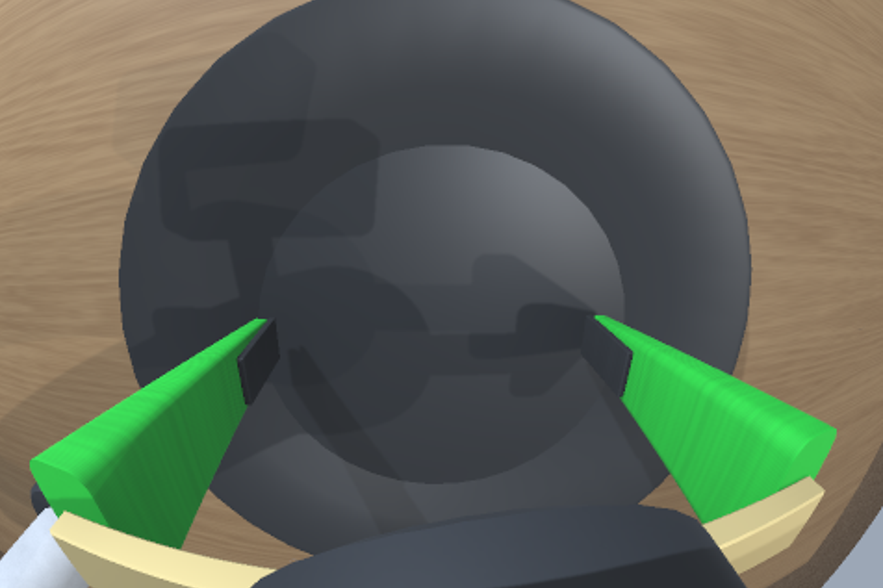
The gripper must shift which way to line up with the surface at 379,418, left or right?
left
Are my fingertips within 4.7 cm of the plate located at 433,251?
Yes.
